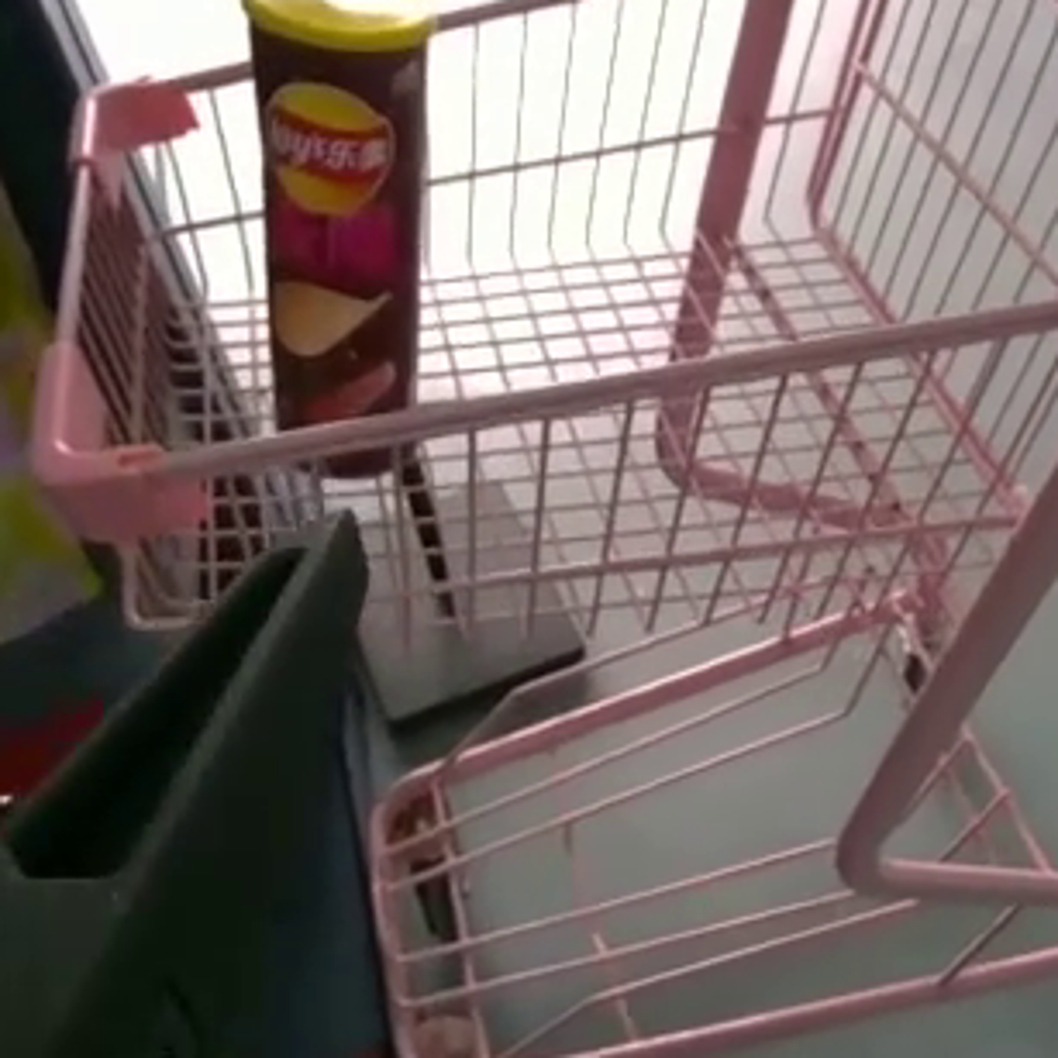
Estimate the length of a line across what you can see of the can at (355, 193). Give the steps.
Actual span ≈ 5.8 cm
Opposite edges: (268, 200), (423, 188)
Apparent span = sqrt((423 - 268)^2 + (200 - 188)^2) = 155 px
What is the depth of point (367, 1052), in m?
0.82
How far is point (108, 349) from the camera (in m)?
0.46
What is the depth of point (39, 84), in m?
0.56
